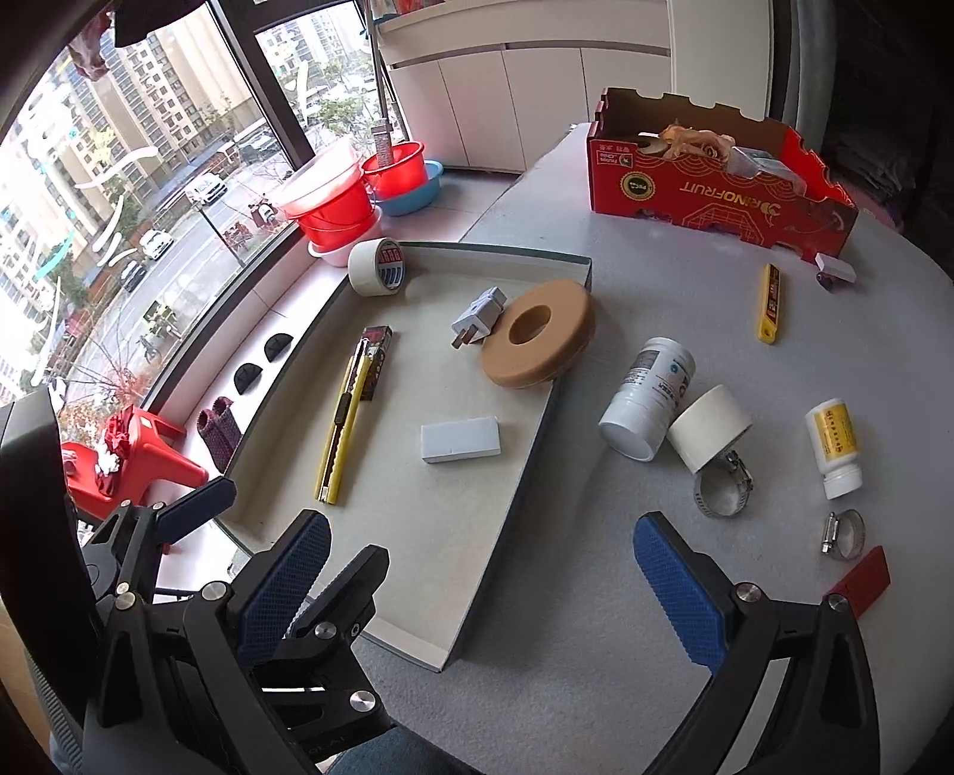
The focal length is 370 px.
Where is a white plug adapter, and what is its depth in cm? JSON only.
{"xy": [477, 319], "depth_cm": 24.5}
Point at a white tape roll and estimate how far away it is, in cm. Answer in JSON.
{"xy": [710, 430], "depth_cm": 16.6}
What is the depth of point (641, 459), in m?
0.203
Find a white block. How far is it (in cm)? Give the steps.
Location: (460, 439)
Edges: (420, 445), (499, 435)
Size in the image = sqrt((499 - 420)^2 + (445 - 435)^2) = 80 px
True size ≈ 5.1 cm
Depth = focal length * true size / size in the image = 370 * 5.1 / 80 = 23.6 cm
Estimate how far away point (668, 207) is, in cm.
29.0
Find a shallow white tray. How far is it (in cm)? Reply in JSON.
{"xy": [525, 477], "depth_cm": 20.3}
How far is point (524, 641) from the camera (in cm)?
17.6
